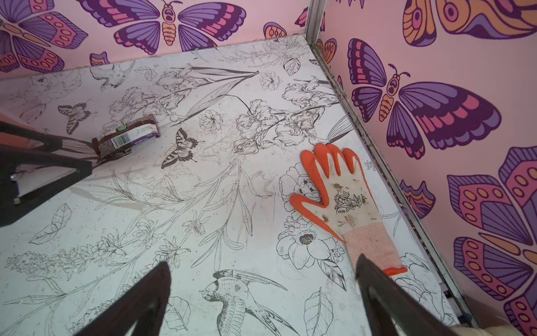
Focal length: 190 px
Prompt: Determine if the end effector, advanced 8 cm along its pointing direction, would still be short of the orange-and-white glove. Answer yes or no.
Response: yes

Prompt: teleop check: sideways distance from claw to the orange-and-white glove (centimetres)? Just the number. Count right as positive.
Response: 13.7

